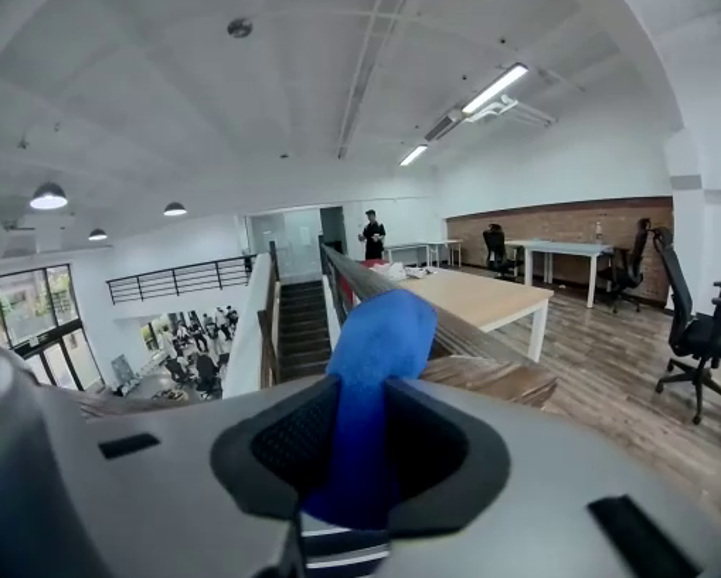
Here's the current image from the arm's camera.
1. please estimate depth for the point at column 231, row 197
5.10 m
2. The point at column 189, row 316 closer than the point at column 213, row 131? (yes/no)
no
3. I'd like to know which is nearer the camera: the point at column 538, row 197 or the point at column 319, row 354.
the point at column 538, row 197
